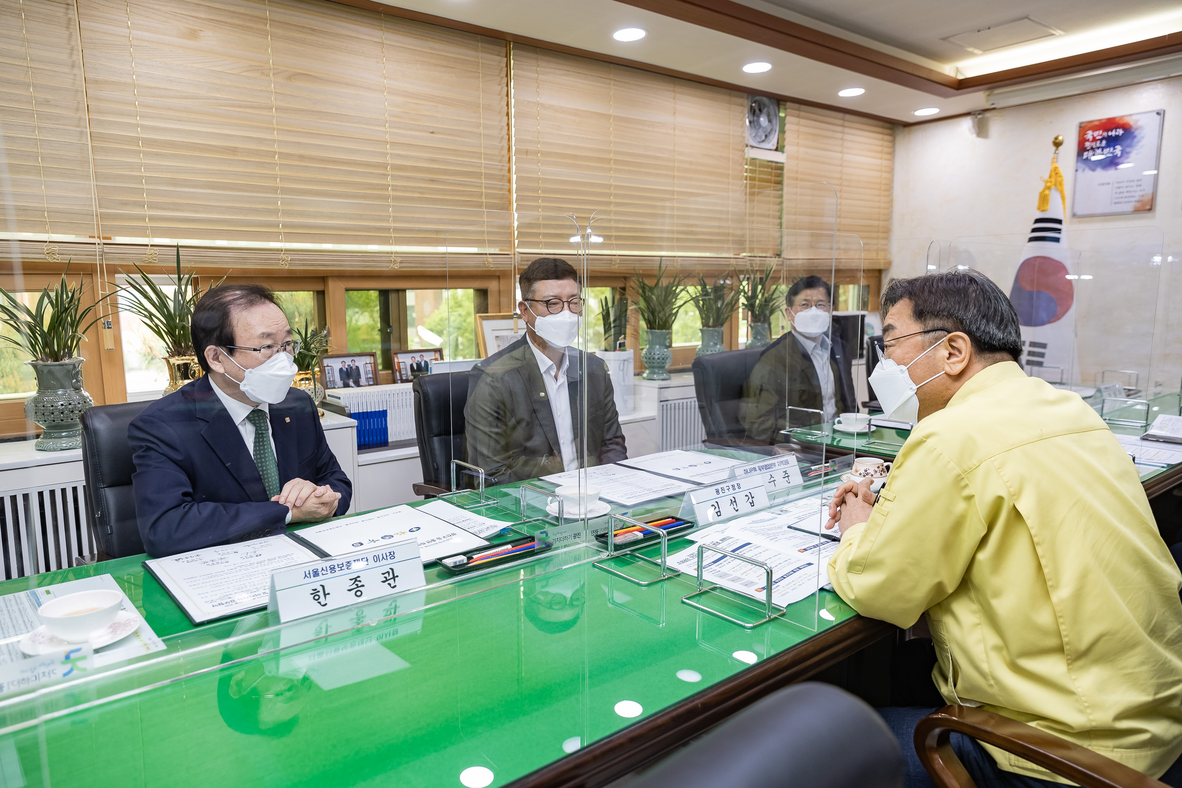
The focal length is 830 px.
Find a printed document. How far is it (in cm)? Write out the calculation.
Position in the image: (391, 532)
Edges: (294, 532), (486, 541)
Apparent span = √((486 − 294)² + (541 − 532)²) = 192 px
Real span ≈ 29.8 cm
Depth = focal length × real span / apparent span = 830 × 29.8 / 192 = 128.8 cm
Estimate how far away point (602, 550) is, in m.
1.259
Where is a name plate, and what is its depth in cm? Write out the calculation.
Position in the image: (345, 580)
Edges: (267, 605), (422, 560)
Apparent span = √((422 − 267)² + (605 − 560)²) = 161 px
Real span ≈ 19.7 cm
Depth = focal length × real span / apparent span = 830 × 19.7 / 161 = 101.6 cm
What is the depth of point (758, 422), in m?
1.577
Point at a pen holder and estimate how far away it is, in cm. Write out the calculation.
Position in the image: (499, 558)
Edges: (441, 568), (549, 538)
Apparent span = √((549 − 441)² + (568 − 538)²) = 112 px
Real span ≈ 16.2 cm
Depth = focal length × real span / apparent span = 830 × 16.2 / 112 = 120.1 cm
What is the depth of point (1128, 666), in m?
0.996
